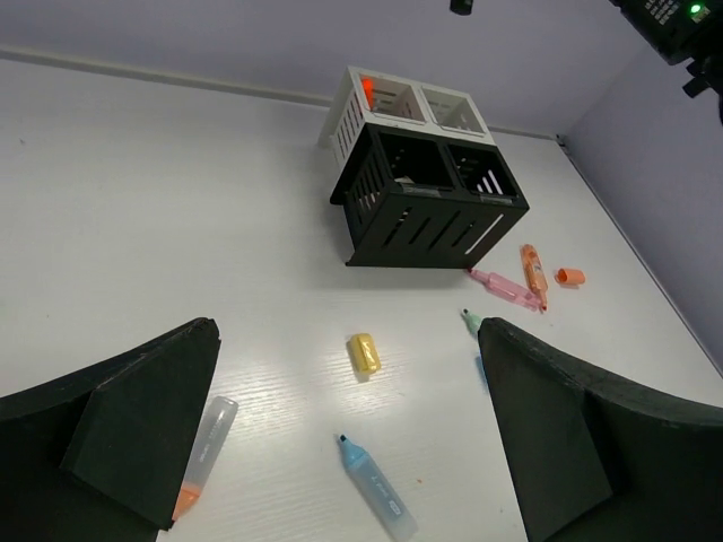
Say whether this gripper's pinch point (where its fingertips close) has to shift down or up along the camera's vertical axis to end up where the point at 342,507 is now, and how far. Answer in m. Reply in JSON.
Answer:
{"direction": "down", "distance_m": 0.182}

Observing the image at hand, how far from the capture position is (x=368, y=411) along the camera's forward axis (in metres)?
0.44

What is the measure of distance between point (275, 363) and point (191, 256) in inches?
5.61

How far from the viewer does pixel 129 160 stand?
0.49 metres

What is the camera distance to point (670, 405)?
2.90 inches

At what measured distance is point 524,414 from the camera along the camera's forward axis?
0.363 feet

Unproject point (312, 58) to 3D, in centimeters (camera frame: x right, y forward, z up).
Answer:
(-8.0, 67.1, 33.5)

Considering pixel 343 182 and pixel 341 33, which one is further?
pixel 341 33

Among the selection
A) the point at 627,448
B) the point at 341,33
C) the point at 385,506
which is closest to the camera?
the point at 627,448

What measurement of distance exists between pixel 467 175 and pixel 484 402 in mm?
287

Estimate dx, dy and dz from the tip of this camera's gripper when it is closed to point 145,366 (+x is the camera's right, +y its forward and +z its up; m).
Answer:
(-0.045, -0.047, -0.005)

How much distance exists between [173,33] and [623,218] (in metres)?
0.86

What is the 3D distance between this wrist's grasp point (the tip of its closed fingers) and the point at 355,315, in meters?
0.34

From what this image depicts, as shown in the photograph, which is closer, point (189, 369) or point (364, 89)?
point (189, 369)

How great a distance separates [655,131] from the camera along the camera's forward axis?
82.3cm

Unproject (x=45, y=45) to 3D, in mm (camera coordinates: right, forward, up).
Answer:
(-402, 552, 292)

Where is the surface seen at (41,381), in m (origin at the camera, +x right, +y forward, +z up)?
(-0.256, 0.346, -0.082)

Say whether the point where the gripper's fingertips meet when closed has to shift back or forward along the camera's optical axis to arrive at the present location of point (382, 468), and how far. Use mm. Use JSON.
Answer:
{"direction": "forward", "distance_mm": 261}

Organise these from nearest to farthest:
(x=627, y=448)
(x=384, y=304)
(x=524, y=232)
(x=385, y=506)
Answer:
(x=627, y=448) → (x=385, y=506) → (x=384, y=304) → (x=524, y=232)

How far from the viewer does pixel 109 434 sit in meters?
0.09

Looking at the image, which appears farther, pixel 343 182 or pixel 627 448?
pixel 343 182

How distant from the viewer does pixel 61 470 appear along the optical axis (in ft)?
0.24

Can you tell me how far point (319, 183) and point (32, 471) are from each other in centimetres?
54.6

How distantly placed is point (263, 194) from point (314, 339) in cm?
19.9

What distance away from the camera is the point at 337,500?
38.0cm

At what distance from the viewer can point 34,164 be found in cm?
44.7

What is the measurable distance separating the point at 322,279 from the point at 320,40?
38.3 centimetres
